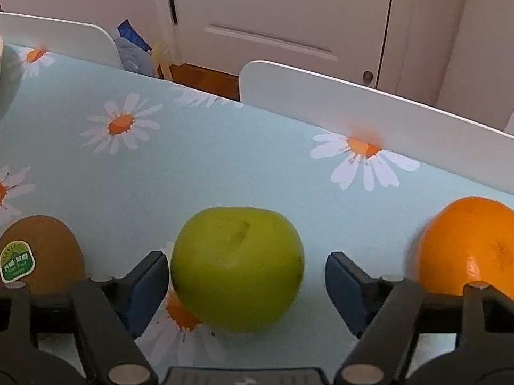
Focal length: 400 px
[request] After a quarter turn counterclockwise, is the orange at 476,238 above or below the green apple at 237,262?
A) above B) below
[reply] A
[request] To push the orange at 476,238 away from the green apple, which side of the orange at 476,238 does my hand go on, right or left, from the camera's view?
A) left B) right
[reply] A
